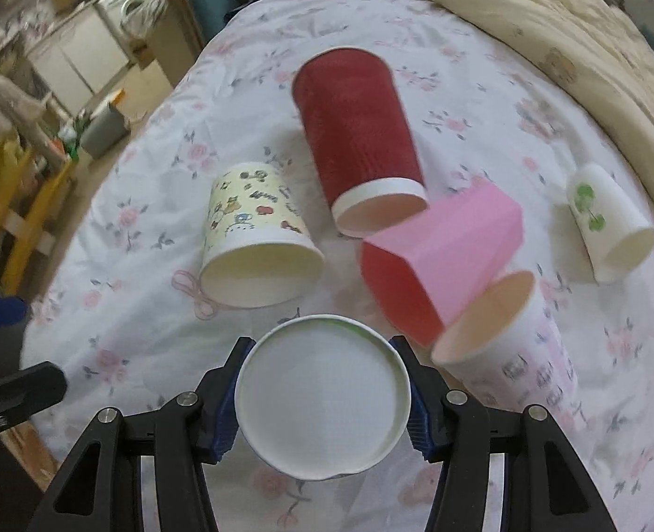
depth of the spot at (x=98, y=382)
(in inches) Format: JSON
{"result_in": 6.2}
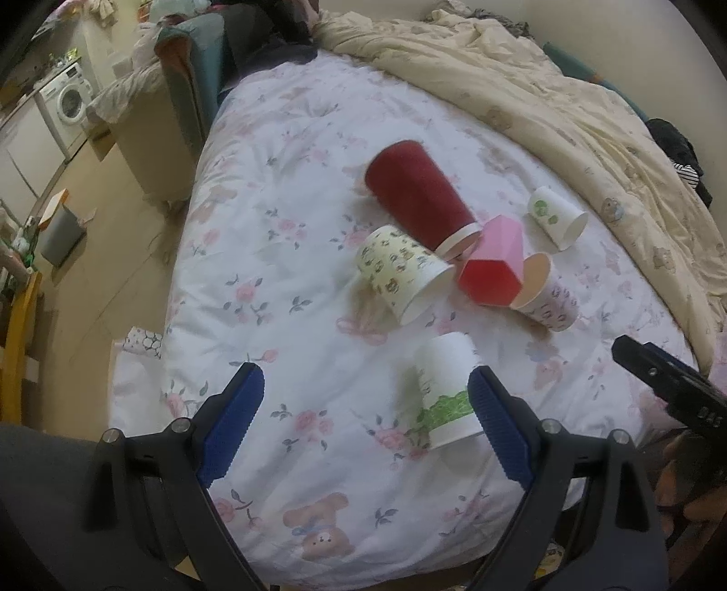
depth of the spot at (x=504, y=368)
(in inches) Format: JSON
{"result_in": 9.8}
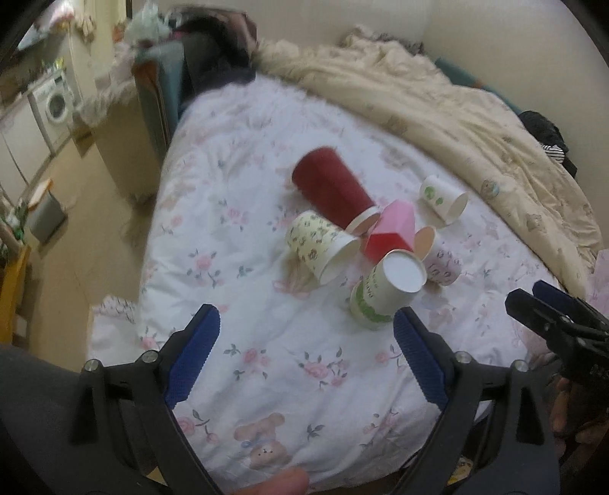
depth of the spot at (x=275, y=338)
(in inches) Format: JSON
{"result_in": 9.3}
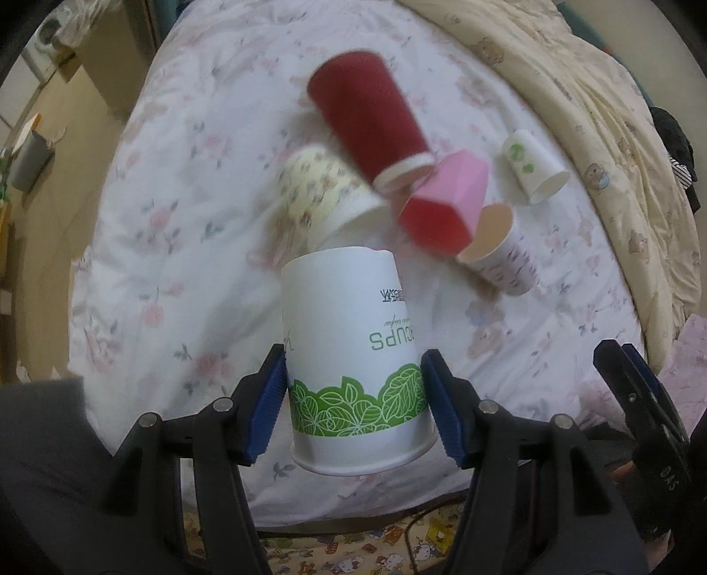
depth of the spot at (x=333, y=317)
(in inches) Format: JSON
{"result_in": 3.7}
